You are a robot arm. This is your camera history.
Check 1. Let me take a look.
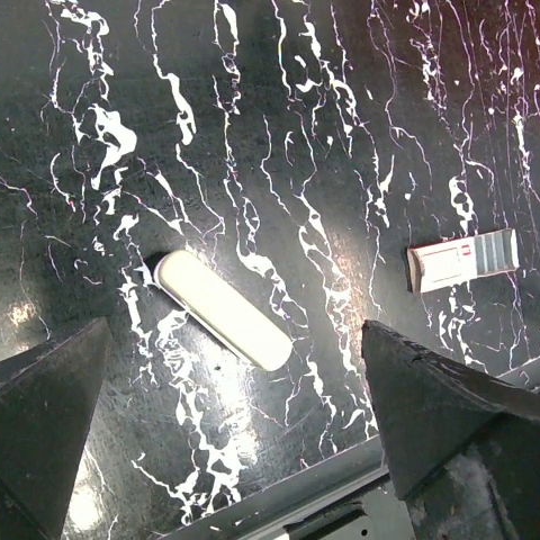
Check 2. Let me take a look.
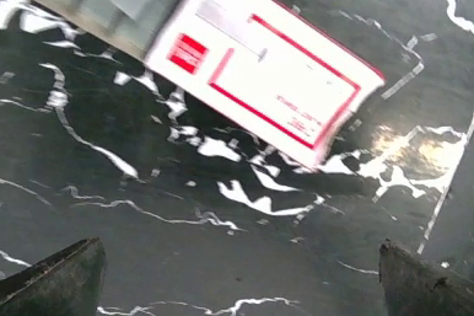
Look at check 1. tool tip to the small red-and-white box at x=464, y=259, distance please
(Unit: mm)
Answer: Approximately 331 millimetres.
